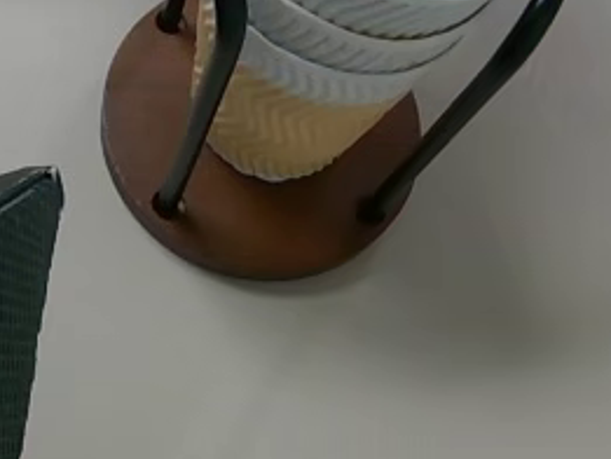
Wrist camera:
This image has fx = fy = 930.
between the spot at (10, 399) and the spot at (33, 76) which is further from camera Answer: spot at (33, 76)
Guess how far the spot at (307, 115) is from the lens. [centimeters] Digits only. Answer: 23.5
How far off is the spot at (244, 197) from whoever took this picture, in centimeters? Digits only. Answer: 28.7
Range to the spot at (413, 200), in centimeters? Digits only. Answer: 31.1
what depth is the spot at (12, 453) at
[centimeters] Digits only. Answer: 8.9
